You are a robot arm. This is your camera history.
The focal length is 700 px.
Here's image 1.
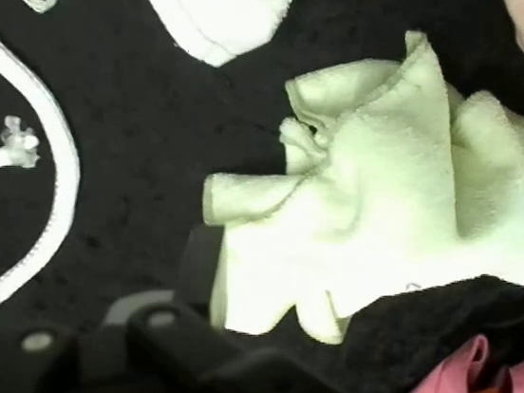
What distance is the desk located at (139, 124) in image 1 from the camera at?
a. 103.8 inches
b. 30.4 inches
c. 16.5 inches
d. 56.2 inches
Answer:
c.
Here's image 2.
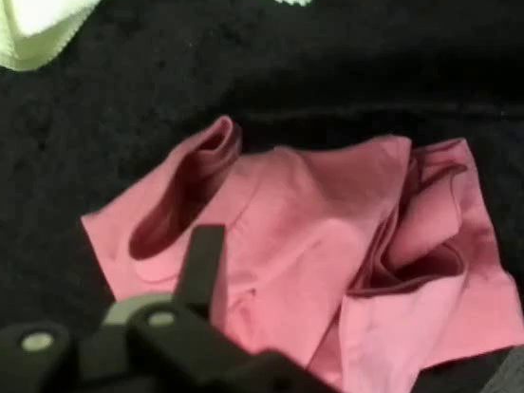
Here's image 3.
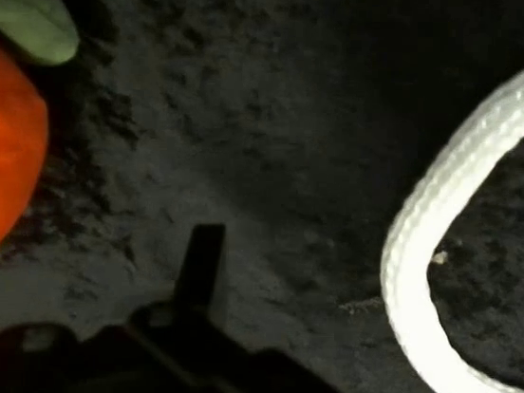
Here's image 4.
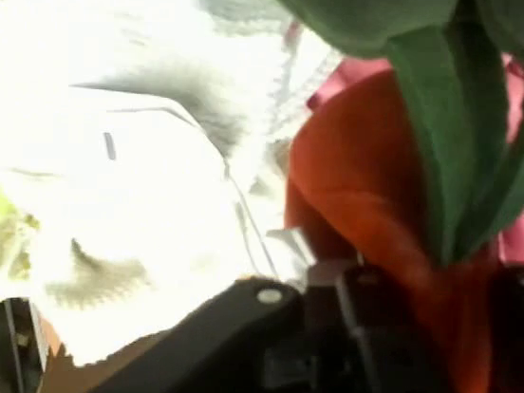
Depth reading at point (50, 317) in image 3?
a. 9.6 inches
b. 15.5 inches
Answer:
a.
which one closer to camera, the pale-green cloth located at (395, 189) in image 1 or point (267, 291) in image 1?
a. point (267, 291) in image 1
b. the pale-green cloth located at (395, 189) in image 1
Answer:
b.
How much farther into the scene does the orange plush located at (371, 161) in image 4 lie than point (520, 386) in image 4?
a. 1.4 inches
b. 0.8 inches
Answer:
b.
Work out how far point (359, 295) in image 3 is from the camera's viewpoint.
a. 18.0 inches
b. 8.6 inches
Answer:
b.
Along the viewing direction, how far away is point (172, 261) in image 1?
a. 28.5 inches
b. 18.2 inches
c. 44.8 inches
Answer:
b.
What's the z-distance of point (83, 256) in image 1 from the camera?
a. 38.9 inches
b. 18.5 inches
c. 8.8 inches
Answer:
b.
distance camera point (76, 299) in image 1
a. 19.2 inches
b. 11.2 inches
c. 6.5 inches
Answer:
a.
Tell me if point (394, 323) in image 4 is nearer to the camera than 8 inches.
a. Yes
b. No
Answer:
a.
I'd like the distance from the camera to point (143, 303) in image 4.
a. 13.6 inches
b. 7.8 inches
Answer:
a.
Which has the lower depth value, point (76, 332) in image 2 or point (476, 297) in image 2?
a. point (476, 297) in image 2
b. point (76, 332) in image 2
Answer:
a.
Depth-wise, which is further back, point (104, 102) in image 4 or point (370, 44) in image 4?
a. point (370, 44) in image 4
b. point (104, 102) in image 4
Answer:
b.
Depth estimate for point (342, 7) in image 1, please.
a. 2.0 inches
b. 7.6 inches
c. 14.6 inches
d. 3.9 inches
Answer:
c.
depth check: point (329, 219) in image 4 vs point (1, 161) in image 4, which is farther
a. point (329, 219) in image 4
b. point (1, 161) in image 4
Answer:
b.
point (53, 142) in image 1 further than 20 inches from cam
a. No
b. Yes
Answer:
a.
